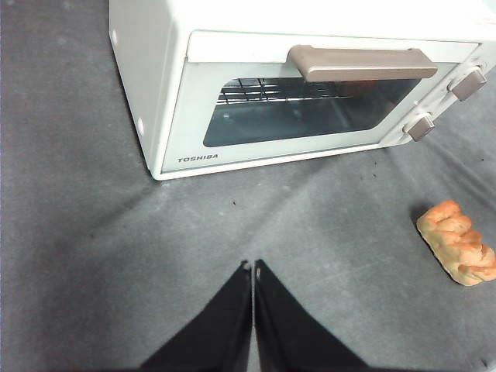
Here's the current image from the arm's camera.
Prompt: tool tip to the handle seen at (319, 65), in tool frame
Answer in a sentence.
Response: My fingers reach the handle once I move 0.043 meters right, 0.064 meters up and 0.146 meters forward.

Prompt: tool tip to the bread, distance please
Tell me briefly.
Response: Straight-line range from the fingertips to the bread: 0.374 meters.

